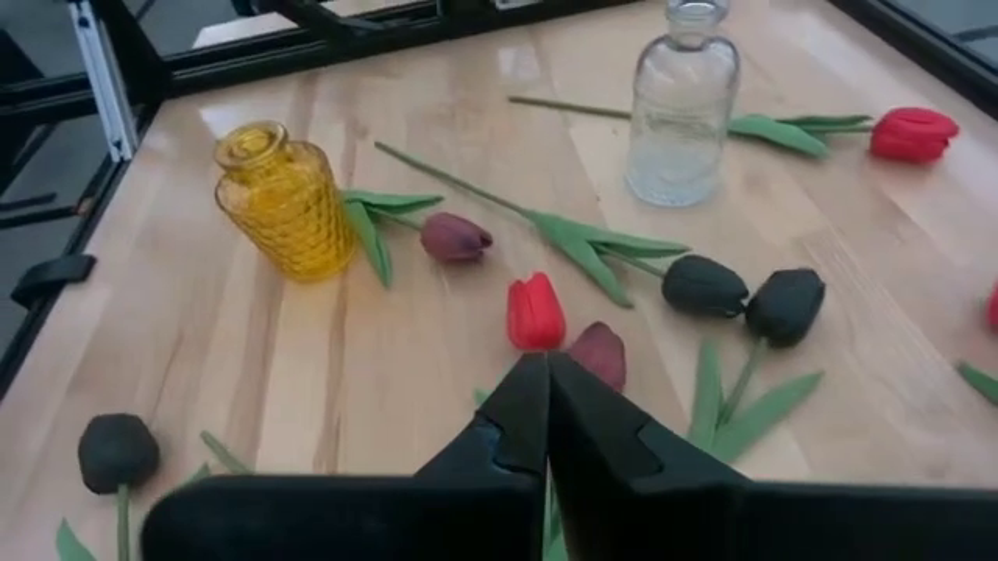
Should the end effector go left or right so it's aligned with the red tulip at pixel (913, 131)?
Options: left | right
right
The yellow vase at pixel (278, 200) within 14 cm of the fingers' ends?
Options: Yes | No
No
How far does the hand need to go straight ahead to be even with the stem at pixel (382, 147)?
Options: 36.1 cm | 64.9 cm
36.1 cm
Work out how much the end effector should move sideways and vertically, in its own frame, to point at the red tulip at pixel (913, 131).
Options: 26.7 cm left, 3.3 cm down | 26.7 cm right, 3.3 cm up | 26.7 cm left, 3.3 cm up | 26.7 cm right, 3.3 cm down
26.7 cm right, 3.3 cm up
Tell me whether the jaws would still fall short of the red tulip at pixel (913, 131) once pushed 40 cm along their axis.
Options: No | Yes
No
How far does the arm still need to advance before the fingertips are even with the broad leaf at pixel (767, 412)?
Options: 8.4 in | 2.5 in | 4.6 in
4.6 in
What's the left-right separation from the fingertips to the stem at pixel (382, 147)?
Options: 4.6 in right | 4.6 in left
4.6 in left
